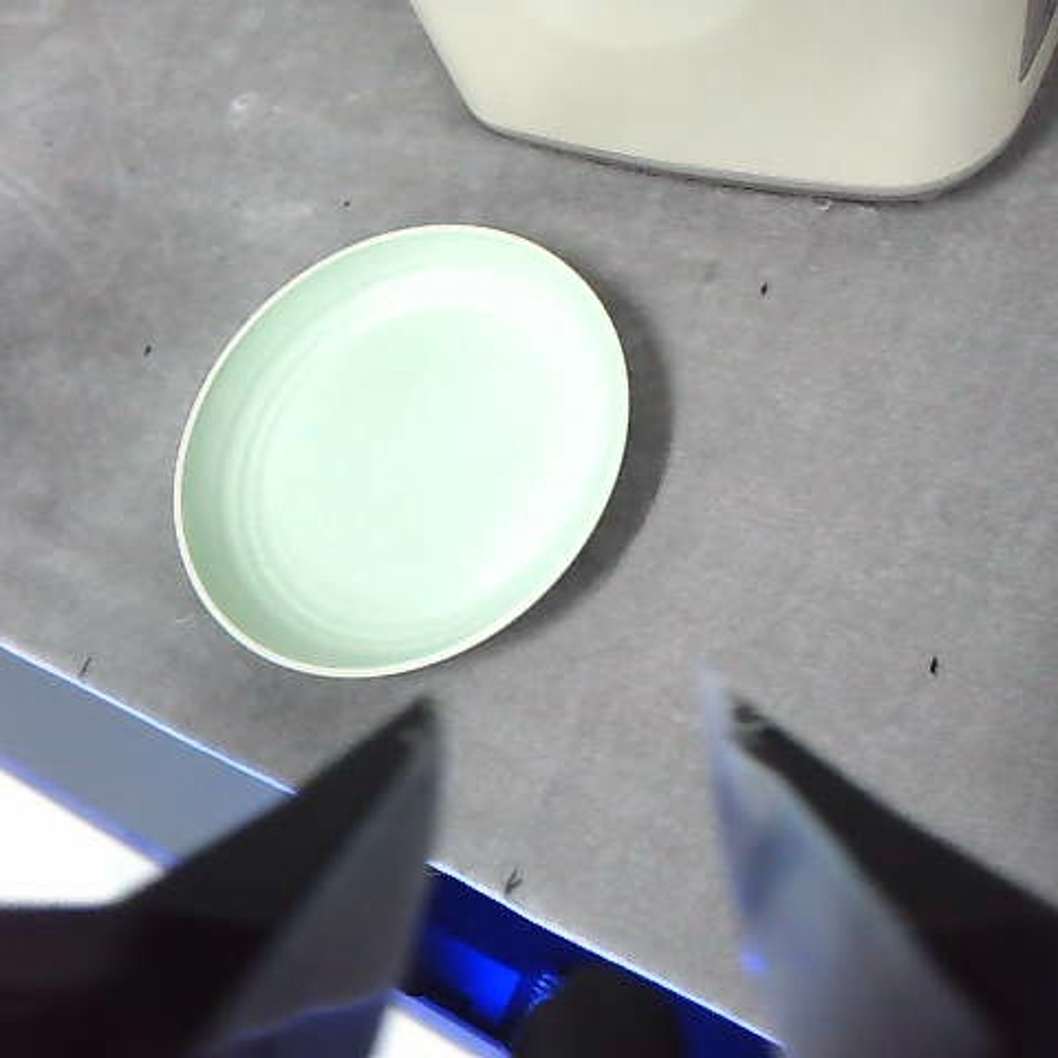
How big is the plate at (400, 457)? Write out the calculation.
Physical size ≈ 19.5 cm
Opposite edges: (215, 617), (587, 286)
Apparent size = √((587 − 215)² + (617 − 286)²) = 498 px
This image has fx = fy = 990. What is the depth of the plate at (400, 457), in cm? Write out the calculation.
Depth = focal length × physical size / apparent size = 990 × 19.5 / 498 = 38.8 cm
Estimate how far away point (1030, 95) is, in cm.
36.5
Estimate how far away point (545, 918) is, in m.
0.339
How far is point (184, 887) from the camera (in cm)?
8.1
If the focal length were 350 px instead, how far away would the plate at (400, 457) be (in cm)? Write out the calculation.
Depth = focal length × physical size / apparent size = 350 × 19.5 / 498 = 13.7 cm
